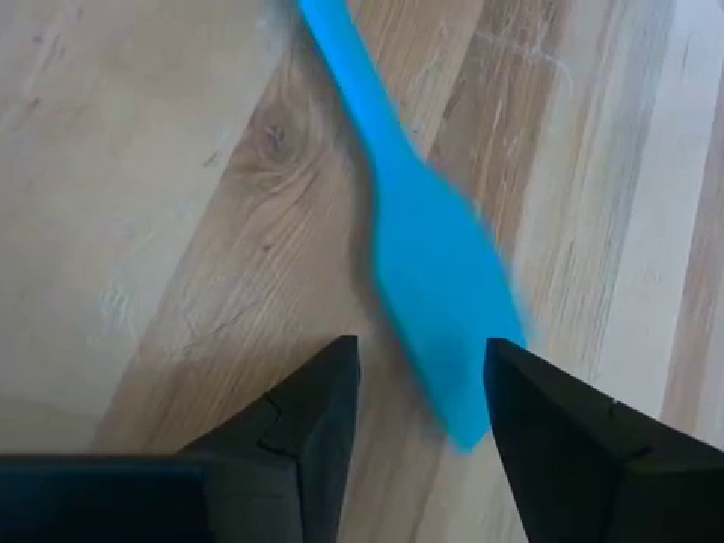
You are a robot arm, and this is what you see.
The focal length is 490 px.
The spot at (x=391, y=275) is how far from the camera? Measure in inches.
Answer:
4.7 inches
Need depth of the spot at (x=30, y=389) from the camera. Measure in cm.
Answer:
8.4 centimeters
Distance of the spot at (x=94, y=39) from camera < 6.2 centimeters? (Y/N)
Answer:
N
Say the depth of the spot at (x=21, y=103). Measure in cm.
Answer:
8.5 centimeters
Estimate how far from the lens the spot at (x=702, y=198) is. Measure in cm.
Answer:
20.2 centimeters
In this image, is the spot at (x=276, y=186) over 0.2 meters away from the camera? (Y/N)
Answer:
N
